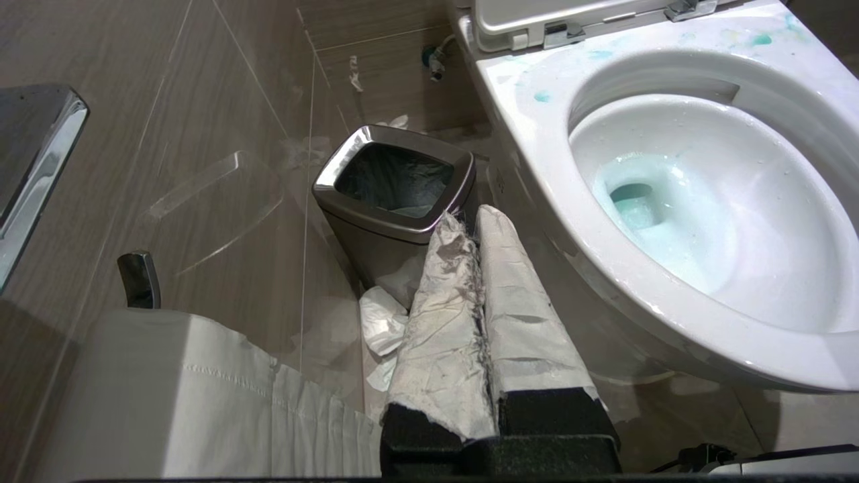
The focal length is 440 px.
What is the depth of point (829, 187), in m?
0.500
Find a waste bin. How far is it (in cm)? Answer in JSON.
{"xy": [394, 178], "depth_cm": 75.3}
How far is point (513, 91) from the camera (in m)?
0.545
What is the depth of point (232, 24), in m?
0.521
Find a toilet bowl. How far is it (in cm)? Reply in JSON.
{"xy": [675, 163], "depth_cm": 58.7}
